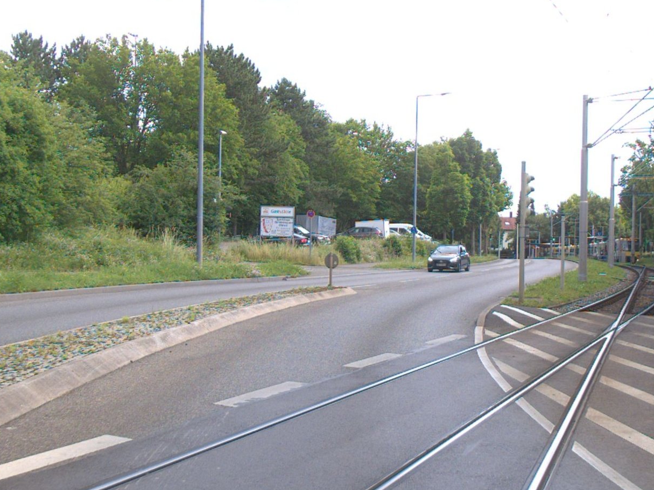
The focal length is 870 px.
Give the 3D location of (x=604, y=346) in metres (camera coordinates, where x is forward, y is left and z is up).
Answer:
(13.59, -4.36, -1.51)

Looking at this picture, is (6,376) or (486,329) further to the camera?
(486,329)

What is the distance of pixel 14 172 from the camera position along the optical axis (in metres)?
26.3

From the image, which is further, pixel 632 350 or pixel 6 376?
pixel 632 350

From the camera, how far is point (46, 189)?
93.6 ft

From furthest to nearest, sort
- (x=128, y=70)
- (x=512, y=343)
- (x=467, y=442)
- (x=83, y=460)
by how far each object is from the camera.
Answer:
(x=128, y=70)
(x=512, y=343)
(x=467, y=442)
(x=83, y=460)

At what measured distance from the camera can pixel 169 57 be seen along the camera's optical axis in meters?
64.1

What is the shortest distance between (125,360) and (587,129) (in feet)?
92.2

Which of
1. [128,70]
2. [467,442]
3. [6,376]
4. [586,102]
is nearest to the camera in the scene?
[467,442]

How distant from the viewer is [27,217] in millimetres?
27078

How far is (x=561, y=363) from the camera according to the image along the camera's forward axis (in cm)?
1139

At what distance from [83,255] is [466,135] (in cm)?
5246

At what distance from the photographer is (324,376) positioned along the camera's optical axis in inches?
385

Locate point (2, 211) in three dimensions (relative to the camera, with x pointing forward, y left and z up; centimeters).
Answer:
(2612, 971, 96)

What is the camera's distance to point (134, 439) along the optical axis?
642 centimetres

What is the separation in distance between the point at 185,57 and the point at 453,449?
198ft

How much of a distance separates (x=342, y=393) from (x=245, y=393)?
963 mm

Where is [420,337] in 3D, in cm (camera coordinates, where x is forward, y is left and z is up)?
(1408, -151, -143)

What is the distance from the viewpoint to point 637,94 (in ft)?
109

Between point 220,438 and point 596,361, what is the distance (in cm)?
677

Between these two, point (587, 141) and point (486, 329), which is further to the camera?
point (587, 141)

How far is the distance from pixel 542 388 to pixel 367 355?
288 centimetres

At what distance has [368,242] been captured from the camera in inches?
2388
